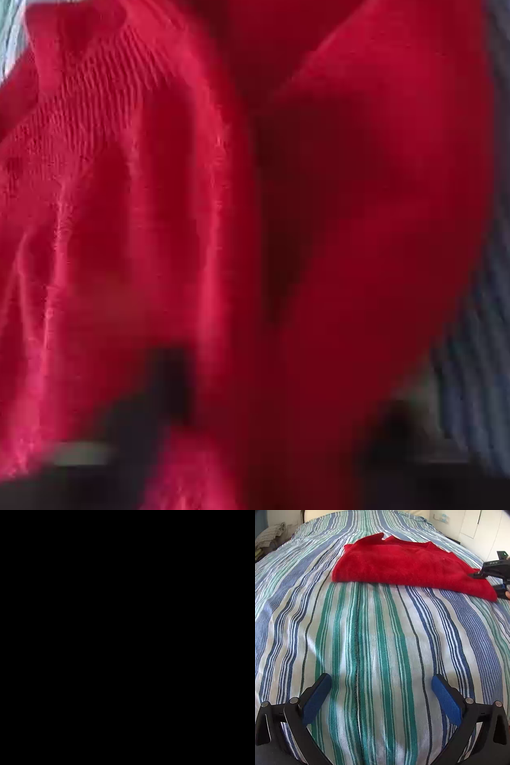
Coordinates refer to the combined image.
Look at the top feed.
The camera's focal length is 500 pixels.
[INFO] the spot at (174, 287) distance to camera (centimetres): 11.3
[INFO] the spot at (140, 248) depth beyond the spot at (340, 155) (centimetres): 3.2
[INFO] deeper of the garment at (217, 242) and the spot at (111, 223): spot at (111, 223)
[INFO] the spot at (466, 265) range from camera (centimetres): 8.3
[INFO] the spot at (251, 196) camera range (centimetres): 9.3
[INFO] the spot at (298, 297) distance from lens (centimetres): 8.6
